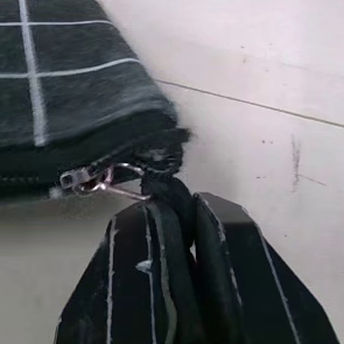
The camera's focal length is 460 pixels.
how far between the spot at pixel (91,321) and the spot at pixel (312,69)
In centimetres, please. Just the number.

15.0

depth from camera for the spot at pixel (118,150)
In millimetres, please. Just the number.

101

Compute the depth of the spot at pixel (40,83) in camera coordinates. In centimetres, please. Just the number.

11.2

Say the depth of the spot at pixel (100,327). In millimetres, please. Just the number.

60

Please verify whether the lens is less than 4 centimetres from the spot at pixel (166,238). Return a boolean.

false

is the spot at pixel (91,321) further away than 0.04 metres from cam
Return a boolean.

true

